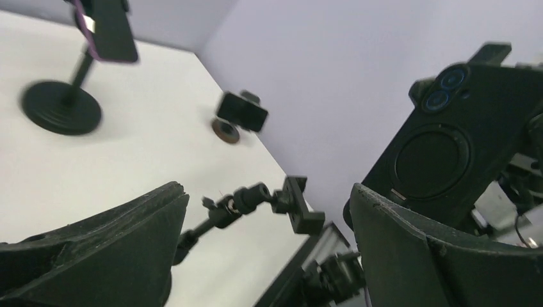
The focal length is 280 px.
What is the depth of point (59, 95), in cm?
45.4
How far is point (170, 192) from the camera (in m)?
0.13
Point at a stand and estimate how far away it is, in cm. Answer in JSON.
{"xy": [61, 108], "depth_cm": 44.3}
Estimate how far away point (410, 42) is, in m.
0.70
